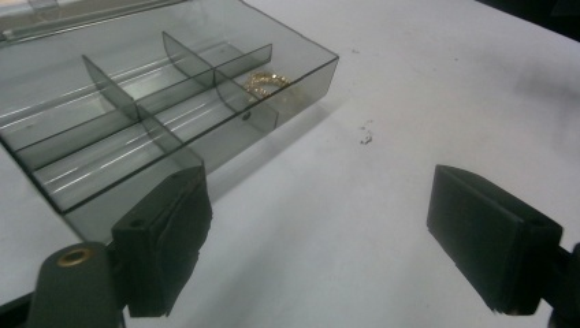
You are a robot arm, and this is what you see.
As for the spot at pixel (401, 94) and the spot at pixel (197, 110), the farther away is the spot at pixel (401, 94).
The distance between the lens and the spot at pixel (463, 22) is 41.6 centimetres.
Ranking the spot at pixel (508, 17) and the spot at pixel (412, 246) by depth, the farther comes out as the spot at pixel (508, 17).
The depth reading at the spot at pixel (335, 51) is 30.2 centimetres.
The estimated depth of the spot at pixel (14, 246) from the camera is 13.8 centimetres.
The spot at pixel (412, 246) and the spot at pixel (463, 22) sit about 38.8 centimetres from each other.
